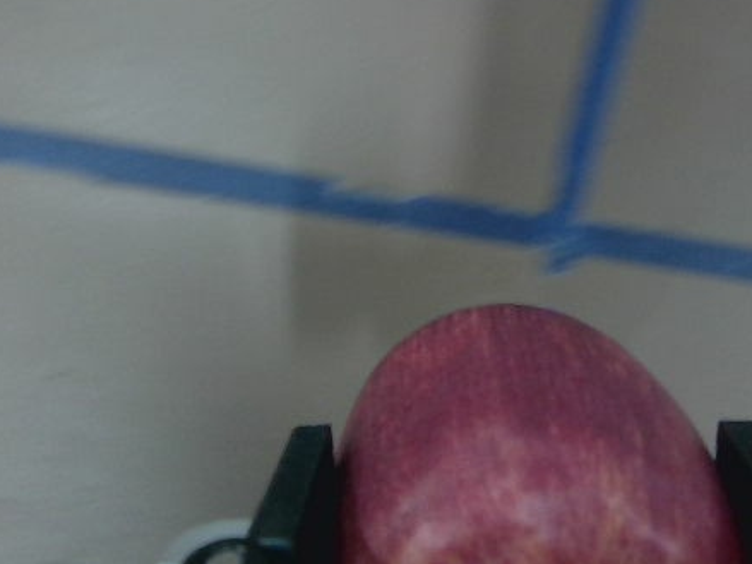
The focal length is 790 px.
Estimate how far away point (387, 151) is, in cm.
20.9
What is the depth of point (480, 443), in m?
0.123
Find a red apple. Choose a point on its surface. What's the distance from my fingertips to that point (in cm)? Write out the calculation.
Where the fingertips would meet: at (521, 454), depth ≈ 16.0 cm
Red apple: at (514, 448), depth ≈ 12.2 cm
Forward = object depth - fingertip depth = 12.2 - 16.0 = -3.8 cm
Right of the fingertips ≈ -0.4 cm
Down from the fingertips ≈ -1.5 cm
Total distance = sqrt(forward^2 + right^2 + down^2) = sqrt((-3.8)^2 + (-0.4)^2 + (-1.5)^2) = 4.1 cm
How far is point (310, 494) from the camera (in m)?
0.128
